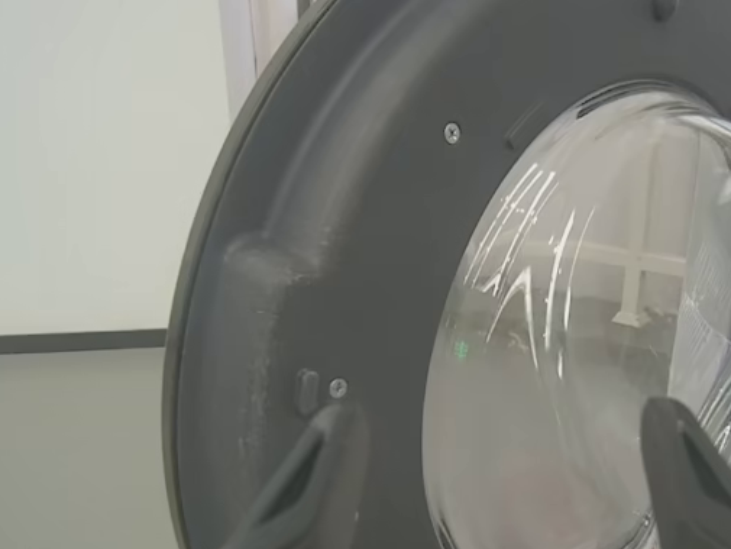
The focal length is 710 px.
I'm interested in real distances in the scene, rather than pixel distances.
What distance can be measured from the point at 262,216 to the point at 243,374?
5.3 cm

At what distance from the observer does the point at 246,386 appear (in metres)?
0.240

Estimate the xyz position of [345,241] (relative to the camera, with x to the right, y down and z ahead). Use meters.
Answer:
(-0.007, -0.011, 0.248)

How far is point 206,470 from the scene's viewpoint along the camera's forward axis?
24.5 cm

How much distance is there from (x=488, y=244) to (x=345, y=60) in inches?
3.46

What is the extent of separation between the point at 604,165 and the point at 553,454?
0.121m

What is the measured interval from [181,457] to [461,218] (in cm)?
13.1

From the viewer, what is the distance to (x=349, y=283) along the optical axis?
9.89 inches

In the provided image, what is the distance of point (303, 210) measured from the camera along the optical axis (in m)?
0.249

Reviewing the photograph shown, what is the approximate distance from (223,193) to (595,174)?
0.469ft

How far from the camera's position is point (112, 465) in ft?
3.922

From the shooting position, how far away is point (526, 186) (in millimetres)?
285

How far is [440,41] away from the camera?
10.12 inches

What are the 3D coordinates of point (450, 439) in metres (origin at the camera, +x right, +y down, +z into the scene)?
(0.035, 0.069, 0.293)

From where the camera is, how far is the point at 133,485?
1.129 metres

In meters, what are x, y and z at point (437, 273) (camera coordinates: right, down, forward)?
(0.028, -0.001, 0.275)

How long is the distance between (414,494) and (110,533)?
2.782ft

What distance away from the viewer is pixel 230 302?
0.245 meters
